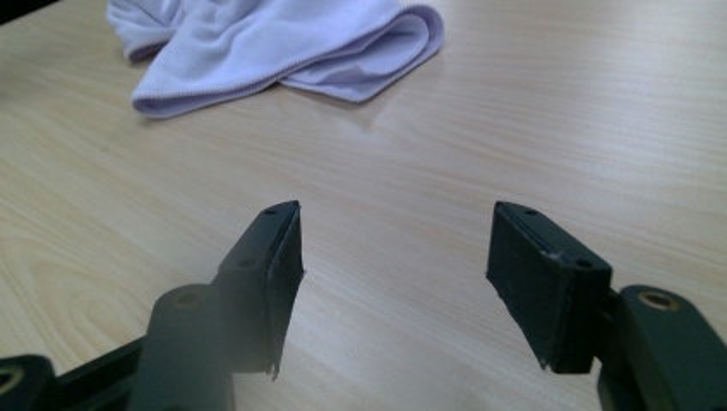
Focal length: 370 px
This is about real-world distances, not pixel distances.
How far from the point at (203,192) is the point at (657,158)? About 0.260 metres.
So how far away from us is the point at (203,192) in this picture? About 0.229 metres.
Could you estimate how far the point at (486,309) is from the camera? About 0.158 metres.
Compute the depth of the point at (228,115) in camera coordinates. About 0.278 metres.
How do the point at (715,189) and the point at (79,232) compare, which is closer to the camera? The point at (715,189).
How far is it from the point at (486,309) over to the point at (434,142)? About 0.111 metres.
